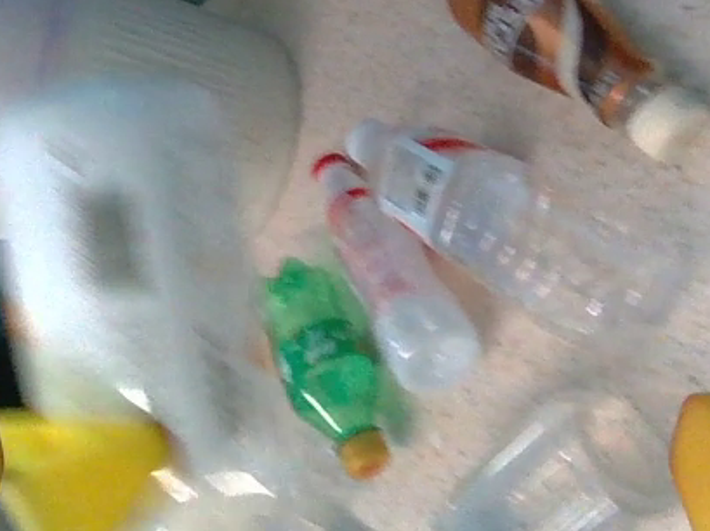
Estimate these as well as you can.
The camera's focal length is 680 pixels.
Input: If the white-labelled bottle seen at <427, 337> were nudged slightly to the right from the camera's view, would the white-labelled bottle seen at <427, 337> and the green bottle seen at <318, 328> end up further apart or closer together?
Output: further apart
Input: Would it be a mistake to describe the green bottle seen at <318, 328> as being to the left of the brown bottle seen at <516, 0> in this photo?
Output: no
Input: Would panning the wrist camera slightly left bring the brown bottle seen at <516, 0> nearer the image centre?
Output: no
